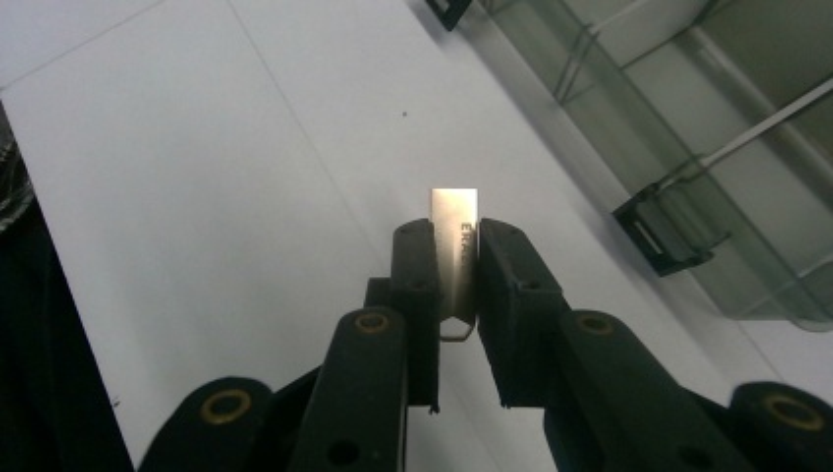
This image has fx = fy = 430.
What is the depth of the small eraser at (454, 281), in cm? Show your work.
Actual size ≈ 3.7 cm
Endpoints: (454, 189), (454, 341)
Size in pixels = 341 − 189 = 152 px
Depth = focal length × actual size ÷ size in pixels = 430 × 3.7 ÷ 152 = 10.5 cm
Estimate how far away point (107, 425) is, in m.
0.156
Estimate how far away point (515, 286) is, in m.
0.075
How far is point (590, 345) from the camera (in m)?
0.064
